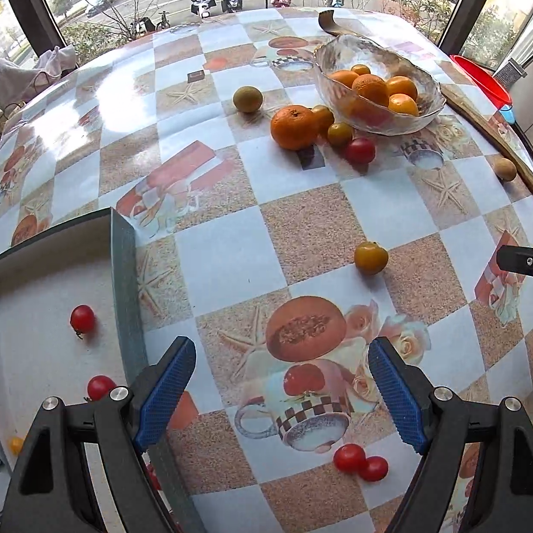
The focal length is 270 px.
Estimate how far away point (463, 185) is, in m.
0.202
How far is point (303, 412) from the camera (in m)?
0.153
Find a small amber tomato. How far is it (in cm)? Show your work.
Pixel: (371, 259)
Edge pixels: (355, 248), (384, 267)
Size in pixels = sqrt((384 - 355)**2 + (267 - 248)**2) = 35 px
True size ~ 2.2 cm
Distance = focal length * true size / size in pixels = 270 * 2.2 / 35 = 17.0 cm
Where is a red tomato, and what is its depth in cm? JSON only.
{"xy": [349, 456], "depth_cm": 13.1}
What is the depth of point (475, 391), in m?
0.155
